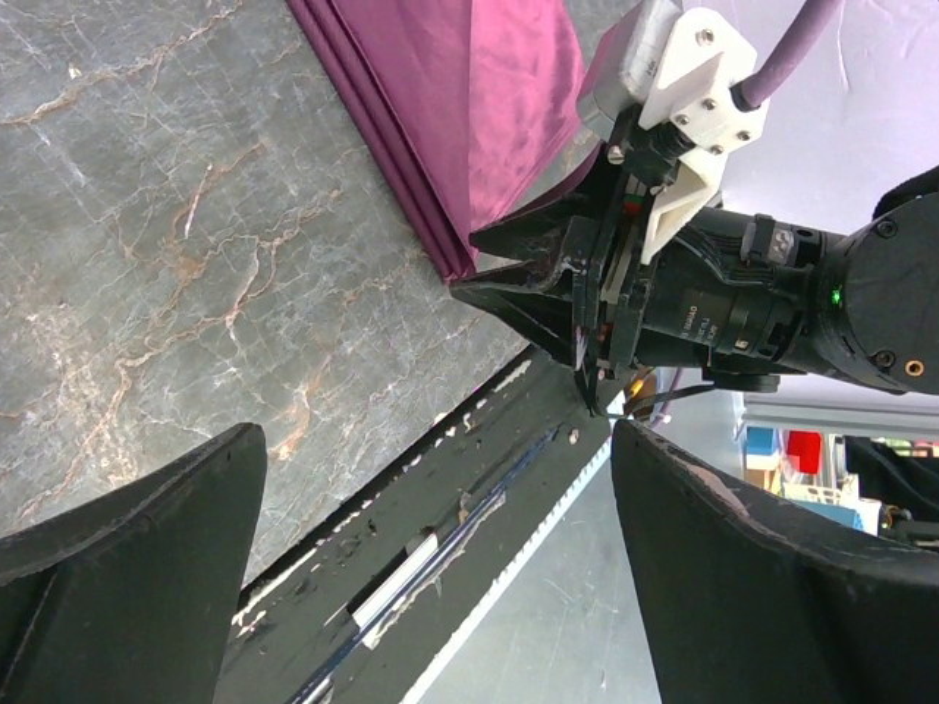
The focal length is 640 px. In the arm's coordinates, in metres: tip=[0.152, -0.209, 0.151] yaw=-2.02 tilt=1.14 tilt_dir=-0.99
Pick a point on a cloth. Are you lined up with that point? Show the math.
Cloth: at (457, 72)
Where the gripper would land if lowered straight down: (156, 406)
Offset right in the picture ≈ 0.176 m
Offset up in the picture ≈ 0.188 m
Picture right, in the arm's axes = (cos(yaw), sin(yaw)) = (cos(-2.02), sin(-2.02)) = (-0.434, -0.901)
Picture up, in the arm's axes = (-sin(yaw), cos(yaw)) = (0.901, -0.434)
Move = offset right × picture right + offset up × picture up = 0.176 × (-0.434, -0.901) + 0.188 × (0.901, -0.434) = (0.093, -0.240) m
New position = tip + move = (0.152, -0.209) + (0.093, -0.240) = (0.245, -0.449) m
Length of the move = √(0.093² + (-0.240)²) = 0.257 m
Lined up (within 0.02 m)? 0.257 ≥ 0.02, so no
